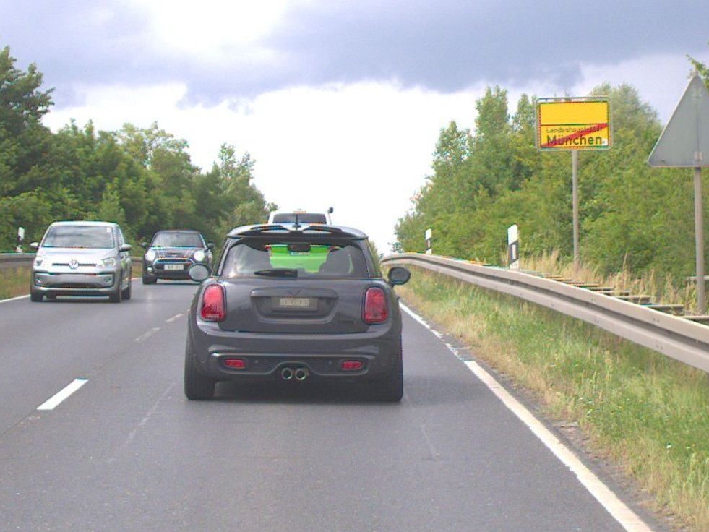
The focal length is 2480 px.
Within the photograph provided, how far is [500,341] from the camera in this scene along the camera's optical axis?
27.4 meters

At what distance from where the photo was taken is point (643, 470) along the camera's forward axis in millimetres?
14572

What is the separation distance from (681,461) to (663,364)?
6.82 metres

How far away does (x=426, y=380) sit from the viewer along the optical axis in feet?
72.7

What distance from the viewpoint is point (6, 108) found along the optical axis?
78419 millimetres

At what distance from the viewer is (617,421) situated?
16.9 meters

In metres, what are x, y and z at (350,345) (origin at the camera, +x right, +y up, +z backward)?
(-0.03, -0.60, -18.76)

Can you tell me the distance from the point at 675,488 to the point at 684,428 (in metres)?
2.12

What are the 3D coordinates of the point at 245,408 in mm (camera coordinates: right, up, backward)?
(-849, -1102, -19285)

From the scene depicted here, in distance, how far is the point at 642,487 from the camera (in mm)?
13843

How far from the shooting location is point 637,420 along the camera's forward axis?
15.9 m

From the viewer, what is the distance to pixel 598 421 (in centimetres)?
1783

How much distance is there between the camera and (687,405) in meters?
16.7

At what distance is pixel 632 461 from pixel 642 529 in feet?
9.74

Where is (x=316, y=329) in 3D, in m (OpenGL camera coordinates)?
(-0.29, -0.48, -18.83)

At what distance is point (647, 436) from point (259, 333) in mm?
4131
